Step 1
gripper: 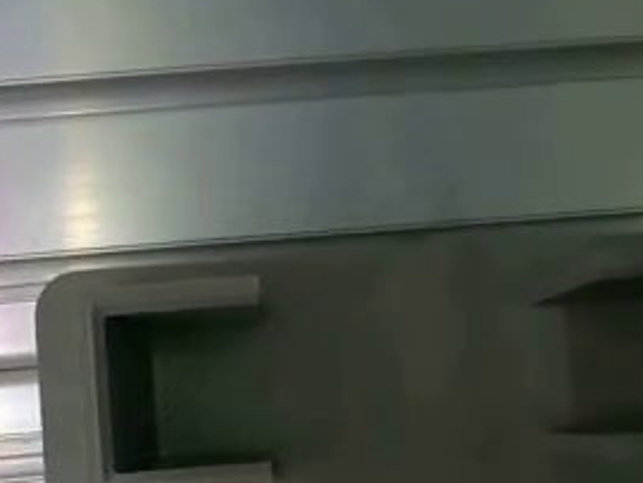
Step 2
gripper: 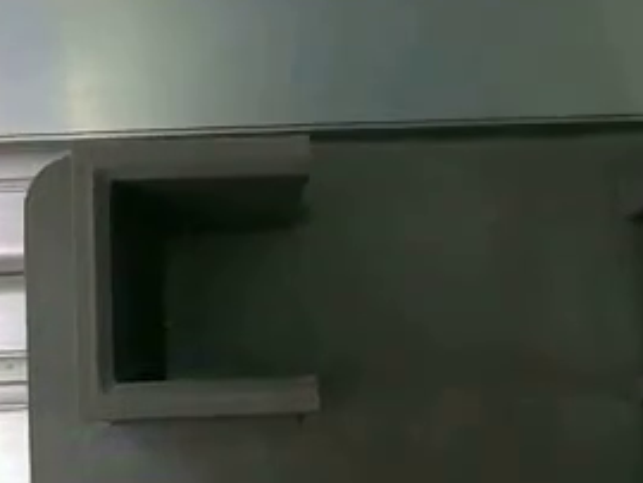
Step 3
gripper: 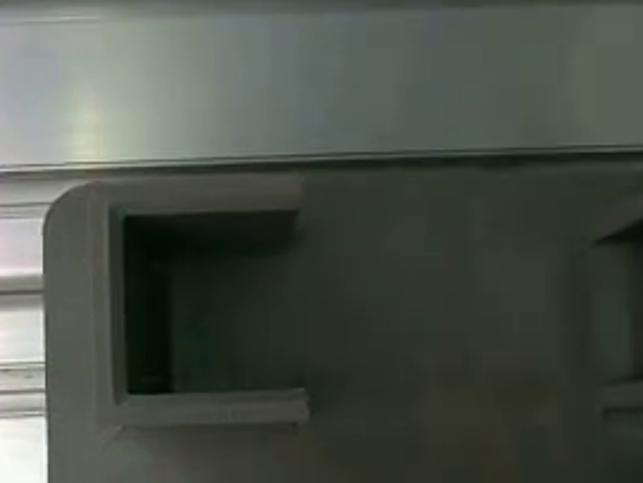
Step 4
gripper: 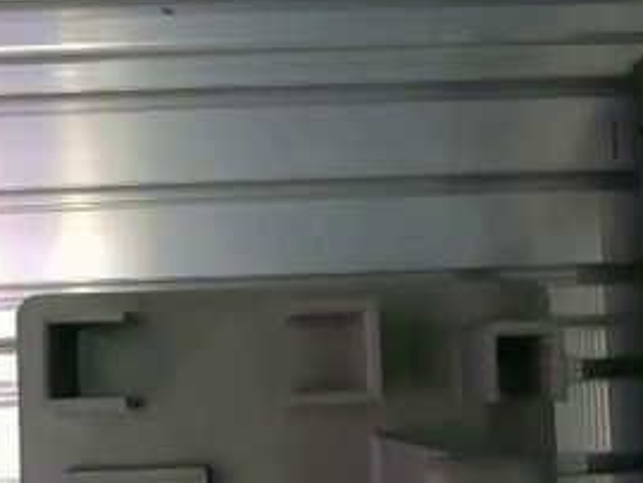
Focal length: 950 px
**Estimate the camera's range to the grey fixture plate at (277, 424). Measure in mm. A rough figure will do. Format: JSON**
{"estimate_mm": 375}

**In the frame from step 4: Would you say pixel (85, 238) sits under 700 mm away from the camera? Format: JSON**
{"estimate": true}

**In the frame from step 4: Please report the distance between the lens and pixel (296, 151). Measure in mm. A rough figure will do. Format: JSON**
{"estimate_mm": 399}

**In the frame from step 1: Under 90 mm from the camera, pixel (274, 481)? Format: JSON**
{"estimate": false}

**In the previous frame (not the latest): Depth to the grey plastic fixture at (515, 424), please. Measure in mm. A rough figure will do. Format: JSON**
{"estimate_mm": 185}

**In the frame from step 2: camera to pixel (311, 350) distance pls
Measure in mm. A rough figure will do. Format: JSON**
{"estimate_mm": 167}

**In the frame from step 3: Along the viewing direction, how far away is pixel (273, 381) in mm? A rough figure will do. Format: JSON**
{"estimate_mm": 182}

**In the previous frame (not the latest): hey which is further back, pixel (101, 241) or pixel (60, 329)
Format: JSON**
{"estimate": "pixel (60, 329)"}

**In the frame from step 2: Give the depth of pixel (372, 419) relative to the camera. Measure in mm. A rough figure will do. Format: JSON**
{"estimate_mm": 166}

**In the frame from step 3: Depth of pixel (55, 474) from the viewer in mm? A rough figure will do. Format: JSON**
{"estimate_mm": 175}

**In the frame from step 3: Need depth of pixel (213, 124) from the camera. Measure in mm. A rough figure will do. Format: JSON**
{"estimate_mm": 195}

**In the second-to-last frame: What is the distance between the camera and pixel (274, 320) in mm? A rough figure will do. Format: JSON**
{"estimate_mm": 184}

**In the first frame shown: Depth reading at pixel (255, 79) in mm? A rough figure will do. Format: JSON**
{"estimate_mm": 220}

